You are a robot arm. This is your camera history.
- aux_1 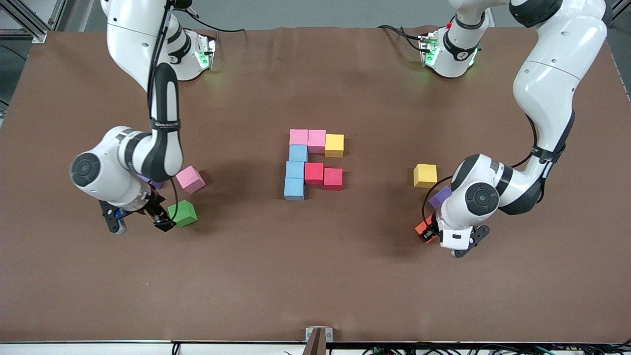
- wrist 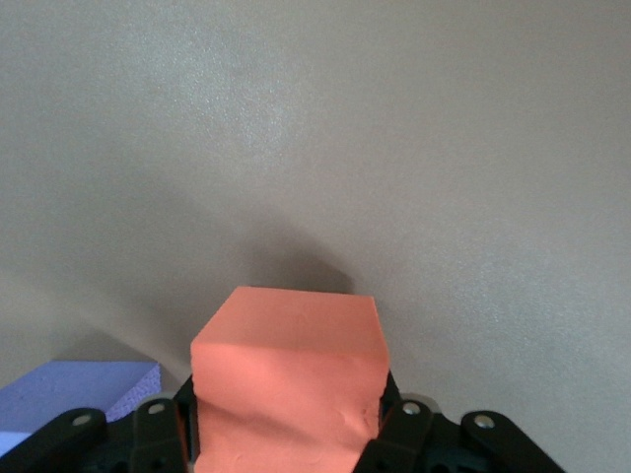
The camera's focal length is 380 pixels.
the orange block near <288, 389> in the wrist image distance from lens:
11.9 cm
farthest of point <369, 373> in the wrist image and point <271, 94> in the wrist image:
point <271, 94> in the wrist image
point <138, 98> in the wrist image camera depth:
17.9 cm
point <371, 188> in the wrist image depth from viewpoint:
18.1 cm
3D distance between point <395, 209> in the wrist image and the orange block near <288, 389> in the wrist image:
9.9 cm
